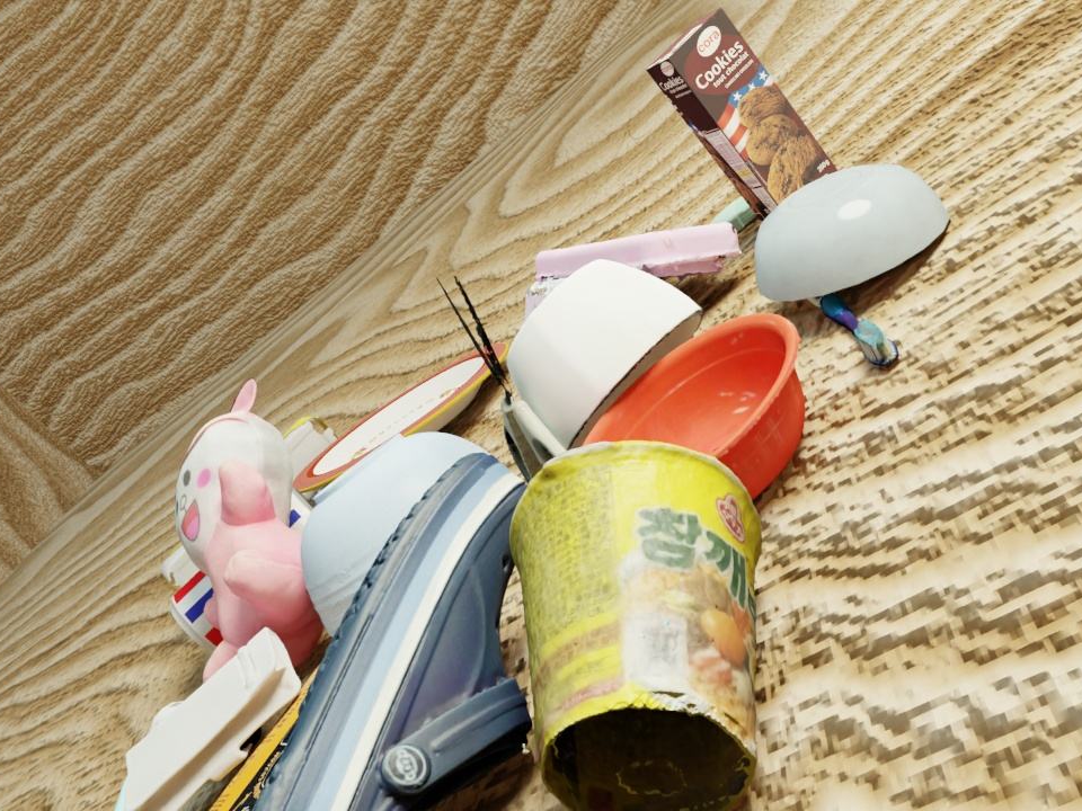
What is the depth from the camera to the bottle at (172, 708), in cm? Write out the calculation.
Edge pixels: (155, 714), (265, 733)
True span parallel to the image plane ≈ 7.3 cm
Span in the image = √((265 - 155)² + (733 - 714)²) = 112 px
Focal length ≈ 1030 px
Distance = focal length · true span / span in the image = 1030 · 7.3 / 112 = 67.1 cm
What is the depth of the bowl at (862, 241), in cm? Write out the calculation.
Edge pixels: (757, 287), (938, 196)
True span parallel to the image plane ≈ 11.0 cm
Span in the image = √((938 - 757)² + (287 - 196)²) = 203 px
Distance = focal length · true span / span in the image = 1030 · 11.0 / 203 = 55.8 cm
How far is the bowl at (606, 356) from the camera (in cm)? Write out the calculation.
Edge pixels: (535, 414), (670, 283)
True span parallel to the image plane ≈ 10.8 cm
Span in the image = √((670 - 535)² + (414 - 283)²) = 188 px
Distance = focal length · true span / span in the image = 1030 · 10.8 / 188 = 59.2 cm
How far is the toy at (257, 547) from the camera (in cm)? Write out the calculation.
Edge pixels: (248, 380), (295, 665)
True span parallel to the image plane ≈ 20.5 cm
Span in the image = √((295 - 248)² + (665 - 380)²) = 289 px
Distance = focal length · true span / span in the image = 1030 · 20.5 / 289 = 73.1 cm
